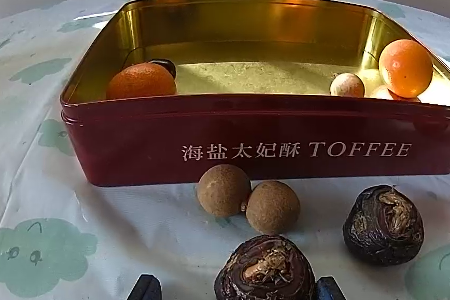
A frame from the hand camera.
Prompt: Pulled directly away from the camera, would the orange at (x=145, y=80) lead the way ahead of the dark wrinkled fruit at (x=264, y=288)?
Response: yes

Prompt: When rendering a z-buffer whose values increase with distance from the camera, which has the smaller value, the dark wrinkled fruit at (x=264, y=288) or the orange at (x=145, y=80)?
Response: the dark wrinkled fruit

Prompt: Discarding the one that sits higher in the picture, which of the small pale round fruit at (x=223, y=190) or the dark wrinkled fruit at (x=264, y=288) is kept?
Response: the dark wrinkled fruit

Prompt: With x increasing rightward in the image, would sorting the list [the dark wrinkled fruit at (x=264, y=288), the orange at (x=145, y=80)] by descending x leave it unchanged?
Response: yes

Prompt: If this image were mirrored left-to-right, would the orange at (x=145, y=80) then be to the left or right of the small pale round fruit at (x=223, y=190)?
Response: right

